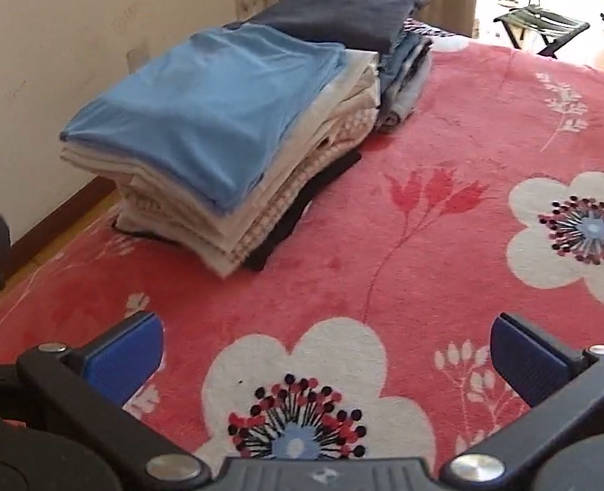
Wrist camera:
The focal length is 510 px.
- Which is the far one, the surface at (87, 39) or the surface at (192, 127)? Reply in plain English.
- That's the surface at (87, 39).
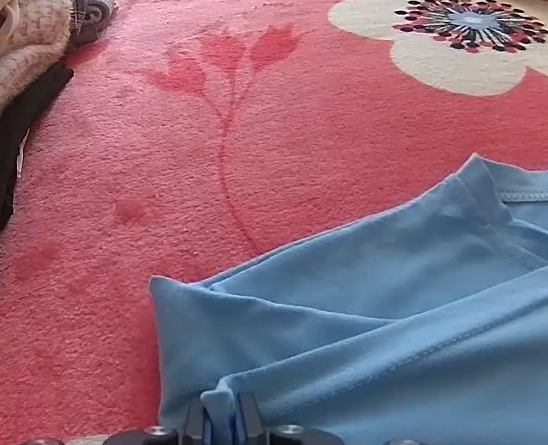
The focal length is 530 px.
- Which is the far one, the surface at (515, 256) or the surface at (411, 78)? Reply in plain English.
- That's the surface at (411, 78).
